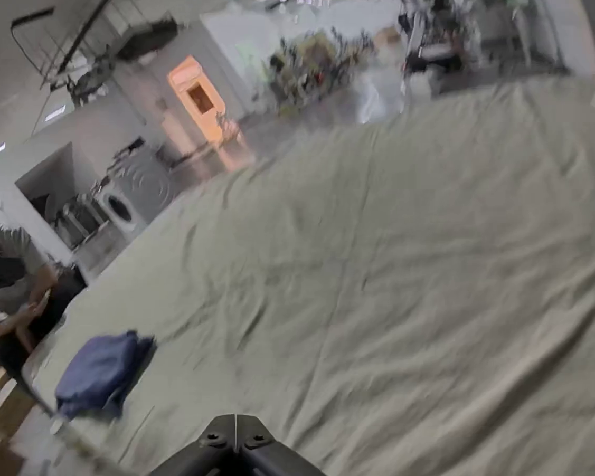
Tell me how far into the scene the surface at 375,73 sits, measured from the camera. [m] Just the number.
5.12
How far back from the lens is the surface at 435,181? [m] Just the number.
0.50
Of the surface at 434,86 and the surface at 472,437, which is a longer way from the camera?
surface at 434,86
distance from the surface at 375,73 to the surface at 90,388? [m] Just the number.
6.12
Give me the range from the camera to the surface at 158,114. [m] Just the number.
6.90
